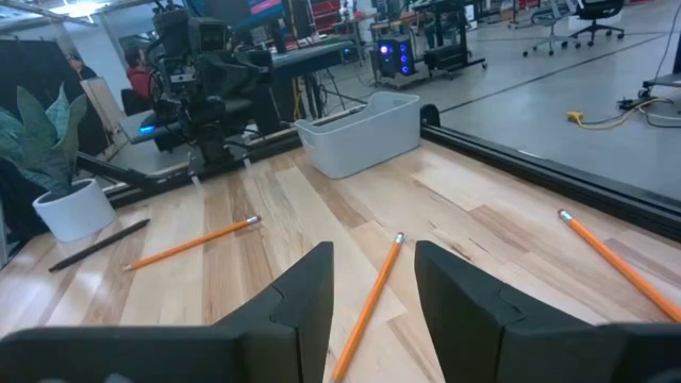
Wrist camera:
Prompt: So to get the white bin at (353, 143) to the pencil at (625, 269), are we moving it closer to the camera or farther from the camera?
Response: closer

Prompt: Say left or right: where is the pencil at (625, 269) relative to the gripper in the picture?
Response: right

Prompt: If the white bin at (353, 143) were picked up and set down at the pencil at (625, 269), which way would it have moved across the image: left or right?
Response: right

